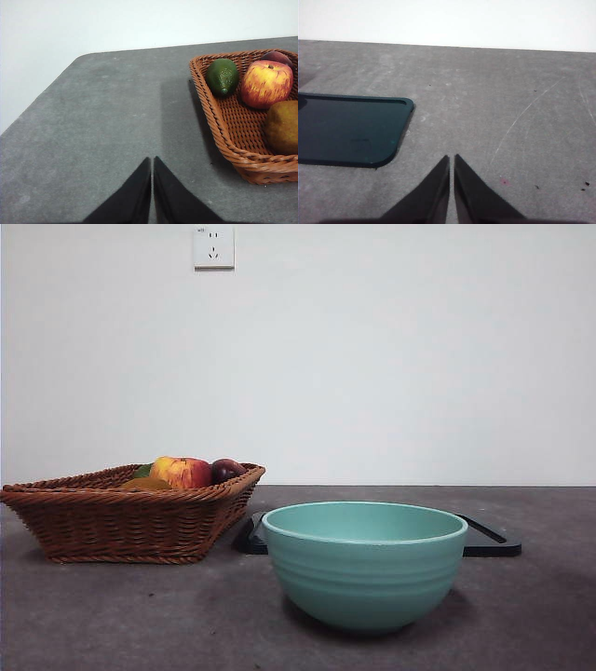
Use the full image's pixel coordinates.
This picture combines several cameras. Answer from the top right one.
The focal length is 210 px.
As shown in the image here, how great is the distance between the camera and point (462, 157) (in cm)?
28.1

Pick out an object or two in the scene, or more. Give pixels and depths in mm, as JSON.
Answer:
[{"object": "black tray", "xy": [349, 128], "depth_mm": 322}]

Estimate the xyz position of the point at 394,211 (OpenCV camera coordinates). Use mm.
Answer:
(-19, 33, 70)

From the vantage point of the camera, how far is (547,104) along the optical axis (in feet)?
1.309

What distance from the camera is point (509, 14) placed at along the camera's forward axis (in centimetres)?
62.0

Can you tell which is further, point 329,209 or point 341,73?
point 341,73

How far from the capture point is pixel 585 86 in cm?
46.8

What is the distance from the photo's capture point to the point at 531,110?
14.98 inches

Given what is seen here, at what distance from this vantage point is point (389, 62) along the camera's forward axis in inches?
22.08

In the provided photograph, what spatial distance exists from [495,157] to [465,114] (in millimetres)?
106

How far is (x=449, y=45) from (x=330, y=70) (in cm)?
35.4

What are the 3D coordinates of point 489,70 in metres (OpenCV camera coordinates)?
(0.097, -0.102, 0.529)

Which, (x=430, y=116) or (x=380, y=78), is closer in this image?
(x=430, y=116)

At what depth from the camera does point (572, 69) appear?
55.0 cm

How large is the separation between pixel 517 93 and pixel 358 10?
550 millimetres

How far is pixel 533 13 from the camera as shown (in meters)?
0.613

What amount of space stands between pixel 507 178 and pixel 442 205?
18.2cm

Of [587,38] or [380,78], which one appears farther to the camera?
[587,38]
